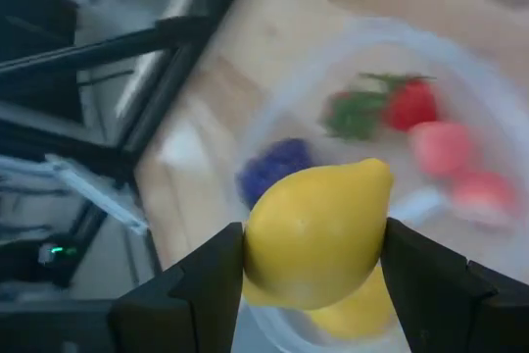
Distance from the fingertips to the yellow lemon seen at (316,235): 1.9 cm.
